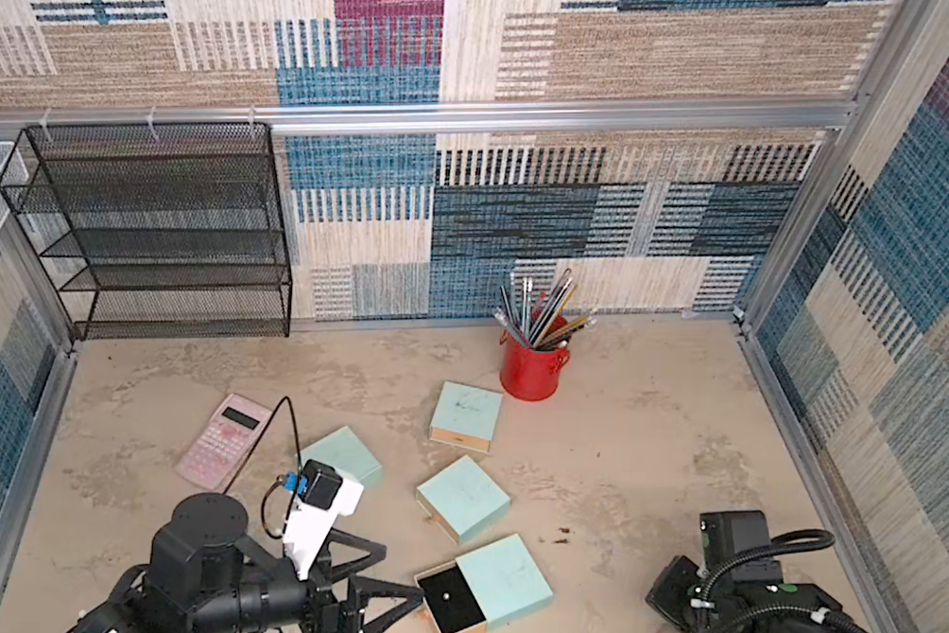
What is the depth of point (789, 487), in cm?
102.7
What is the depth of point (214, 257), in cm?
116.9
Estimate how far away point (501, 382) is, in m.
1.15
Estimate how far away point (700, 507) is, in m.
1.01
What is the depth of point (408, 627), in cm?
89.7
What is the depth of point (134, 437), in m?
1.09
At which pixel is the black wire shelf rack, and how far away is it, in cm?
(160, 224), 110.8 cm
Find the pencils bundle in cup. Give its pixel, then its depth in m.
(541, 323), 1.090 m
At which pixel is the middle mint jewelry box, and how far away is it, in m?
(462, 499), 0.976 m
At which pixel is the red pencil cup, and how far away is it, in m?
(530, 374), 1.112 m
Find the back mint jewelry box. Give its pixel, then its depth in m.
(463, 415), 1.073 m
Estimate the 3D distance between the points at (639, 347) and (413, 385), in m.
0.39
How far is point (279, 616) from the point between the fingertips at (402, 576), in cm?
12.5
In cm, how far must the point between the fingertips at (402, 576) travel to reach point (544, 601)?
31.9
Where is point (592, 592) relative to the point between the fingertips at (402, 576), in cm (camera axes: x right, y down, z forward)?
25.7, 9.3, 28.2
